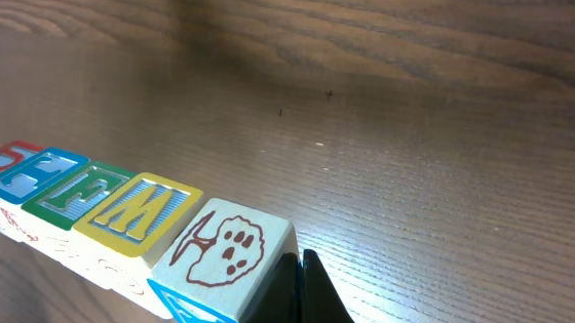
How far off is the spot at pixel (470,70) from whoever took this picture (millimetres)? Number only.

194

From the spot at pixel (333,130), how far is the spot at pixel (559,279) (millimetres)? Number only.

150

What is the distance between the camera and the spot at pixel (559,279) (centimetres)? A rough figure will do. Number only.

18

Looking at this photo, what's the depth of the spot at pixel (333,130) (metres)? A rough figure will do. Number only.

0.23

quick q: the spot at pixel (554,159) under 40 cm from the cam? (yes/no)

yes

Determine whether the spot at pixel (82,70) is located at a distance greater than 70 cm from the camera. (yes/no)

no

